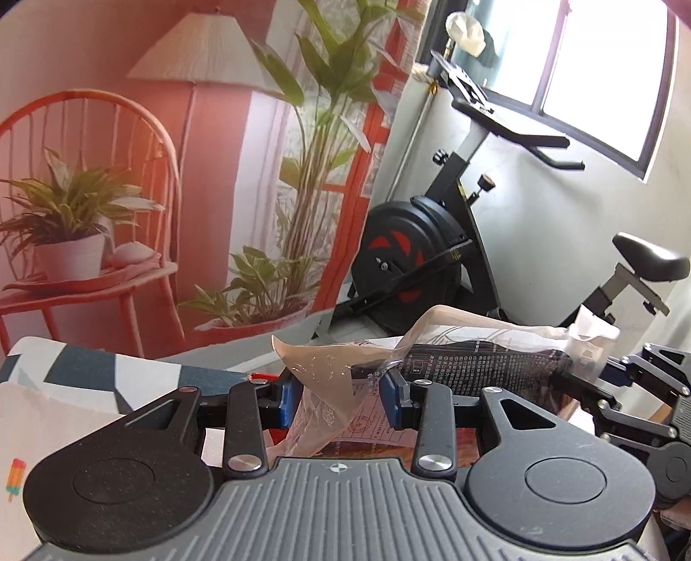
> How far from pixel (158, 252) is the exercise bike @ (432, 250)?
~797 mm
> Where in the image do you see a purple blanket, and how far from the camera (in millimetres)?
This image doesn't seem to have a purple blanket in it.
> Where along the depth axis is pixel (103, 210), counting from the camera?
~430 mm
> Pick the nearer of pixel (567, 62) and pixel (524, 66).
pixel (567, 62)
